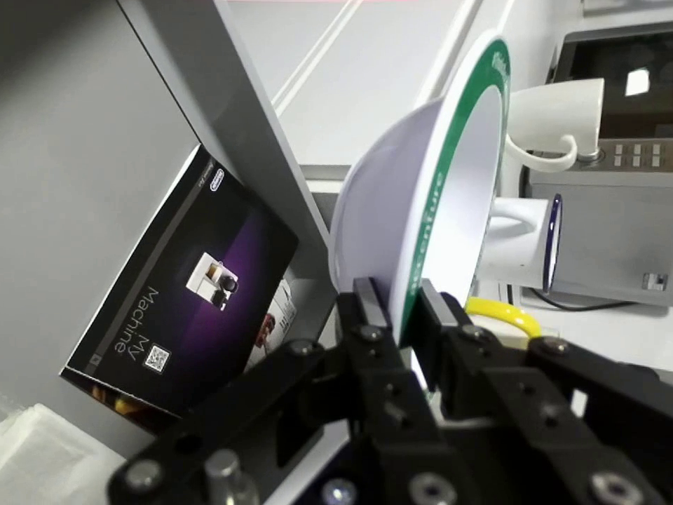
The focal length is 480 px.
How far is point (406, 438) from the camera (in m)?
0.082
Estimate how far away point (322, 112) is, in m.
0.553
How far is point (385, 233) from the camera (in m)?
0.165
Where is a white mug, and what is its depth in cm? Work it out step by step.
Pixel: (554, 121)
Edges: (549, 172), (557, 82)
Apparent span = √((557 − 549)² + (172 − 82)²) = 90 px
Real span ≈ 9.2 cm
Distance = focal length × real span ÷ apparent span = 480 × 9.2 ÷ 90 = 49.1 cm
